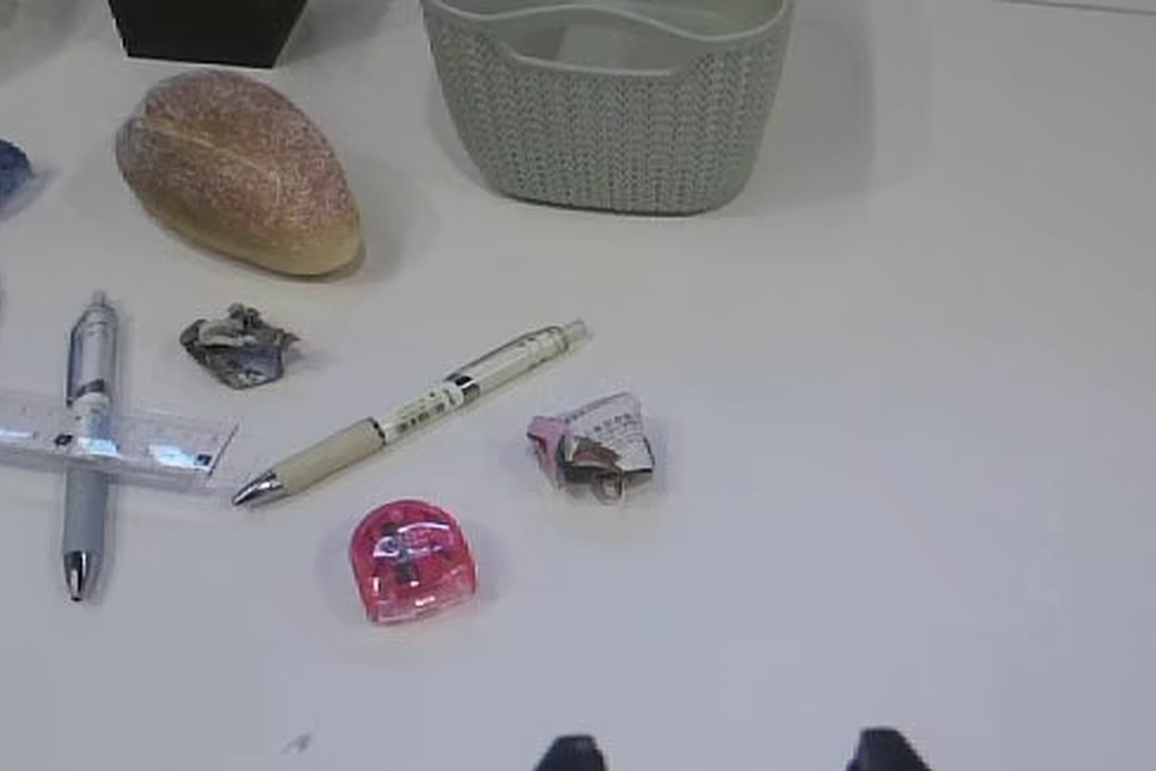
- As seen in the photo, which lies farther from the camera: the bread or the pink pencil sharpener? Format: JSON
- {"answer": "bread"}
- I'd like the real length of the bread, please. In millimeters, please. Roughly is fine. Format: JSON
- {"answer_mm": 97}
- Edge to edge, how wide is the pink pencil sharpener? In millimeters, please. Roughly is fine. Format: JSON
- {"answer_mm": 36}
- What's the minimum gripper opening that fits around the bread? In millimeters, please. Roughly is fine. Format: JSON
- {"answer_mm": 64}
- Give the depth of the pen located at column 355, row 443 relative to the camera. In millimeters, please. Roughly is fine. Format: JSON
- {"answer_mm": 419}
